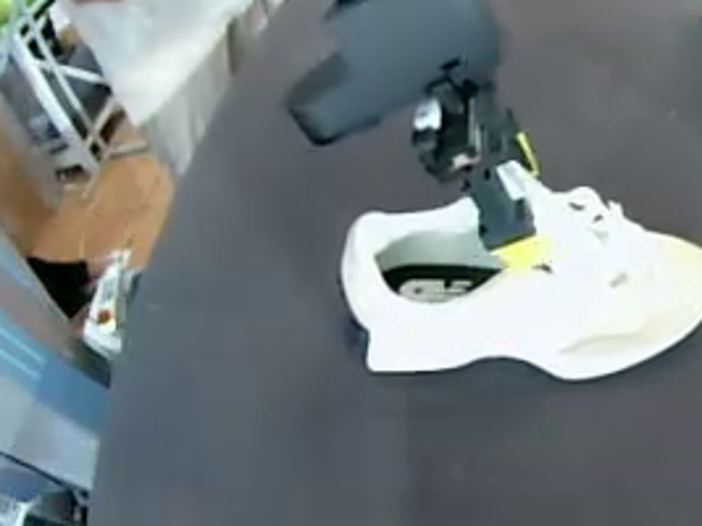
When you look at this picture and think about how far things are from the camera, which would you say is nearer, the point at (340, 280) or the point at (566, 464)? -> The point at (566, 464)
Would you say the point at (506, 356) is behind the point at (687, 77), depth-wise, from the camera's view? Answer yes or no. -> No
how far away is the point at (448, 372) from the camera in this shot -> 424 mm
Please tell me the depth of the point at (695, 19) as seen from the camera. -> 628 mm
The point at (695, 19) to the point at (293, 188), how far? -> 585 mm
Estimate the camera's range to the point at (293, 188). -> 585 mm
